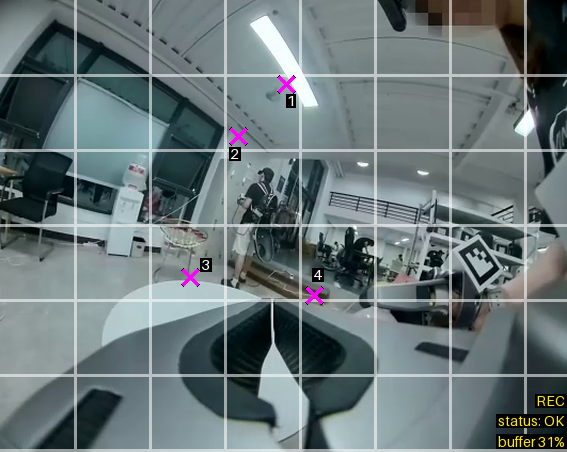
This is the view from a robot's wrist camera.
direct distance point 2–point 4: 3.2 metres.
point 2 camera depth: 2.9 metres.
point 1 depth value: 1.8 metres.
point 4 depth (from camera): 2.4 metres.
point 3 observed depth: 1.8 metres.
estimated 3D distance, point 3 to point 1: 2.9 metres.
